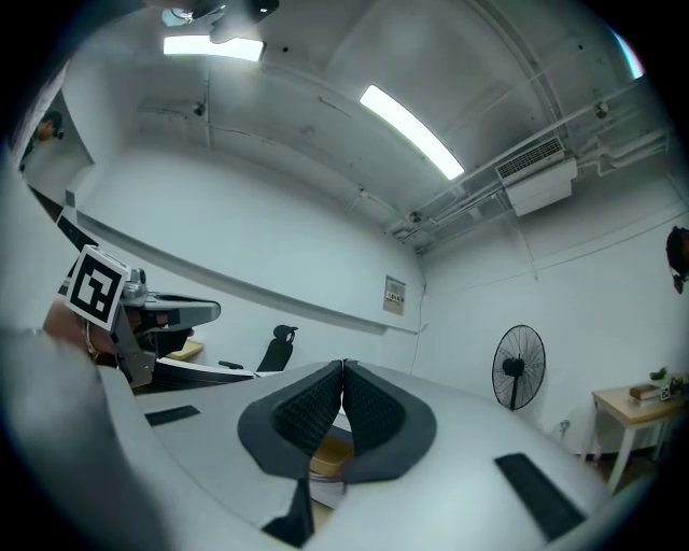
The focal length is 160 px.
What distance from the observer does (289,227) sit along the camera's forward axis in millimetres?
1894

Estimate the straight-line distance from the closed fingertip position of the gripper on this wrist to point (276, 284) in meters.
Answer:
1.74

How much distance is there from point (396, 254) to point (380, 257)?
387 mm

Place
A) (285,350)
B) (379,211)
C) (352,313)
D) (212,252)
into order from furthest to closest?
(379,211) → (352,313) → (212,252) → (285,350)

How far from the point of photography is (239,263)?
5.093 feet

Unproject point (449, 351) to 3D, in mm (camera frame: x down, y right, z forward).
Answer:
(1061, 1528, 1974)

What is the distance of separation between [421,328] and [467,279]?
109.7 cm

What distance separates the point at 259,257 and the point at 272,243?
224mm

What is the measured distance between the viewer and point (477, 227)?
2.06 metres

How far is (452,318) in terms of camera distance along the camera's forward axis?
2.12 metres

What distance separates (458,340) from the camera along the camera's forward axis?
6.313ft

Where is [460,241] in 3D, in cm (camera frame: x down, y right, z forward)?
(-60.0, 194.3, 232.3)

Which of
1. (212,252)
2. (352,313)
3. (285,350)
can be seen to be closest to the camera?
(285,350)

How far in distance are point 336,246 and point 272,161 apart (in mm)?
1499

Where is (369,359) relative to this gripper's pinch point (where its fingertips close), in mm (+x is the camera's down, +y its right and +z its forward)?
(1103, 381, 2013)

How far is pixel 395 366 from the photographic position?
2.21m

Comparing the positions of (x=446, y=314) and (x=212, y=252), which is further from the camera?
(x=446, y=314)

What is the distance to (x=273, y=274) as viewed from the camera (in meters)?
1.70

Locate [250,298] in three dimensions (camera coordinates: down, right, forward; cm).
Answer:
(22.8, -100.9, 161.9)

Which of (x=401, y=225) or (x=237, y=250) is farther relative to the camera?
(x=401, y=225)

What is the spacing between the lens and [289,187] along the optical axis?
2009 millimetres

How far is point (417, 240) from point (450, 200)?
0.90 meters

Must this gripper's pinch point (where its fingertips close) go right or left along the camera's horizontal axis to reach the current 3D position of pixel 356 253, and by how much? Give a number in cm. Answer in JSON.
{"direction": "right", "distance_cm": 20.1}

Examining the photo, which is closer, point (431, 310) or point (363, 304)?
point (363, 304)

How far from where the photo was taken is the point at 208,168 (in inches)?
60.07

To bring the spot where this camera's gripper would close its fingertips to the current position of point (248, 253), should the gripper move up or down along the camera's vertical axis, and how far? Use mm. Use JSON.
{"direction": "up", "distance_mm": 318}

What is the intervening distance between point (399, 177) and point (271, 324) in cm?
247.5
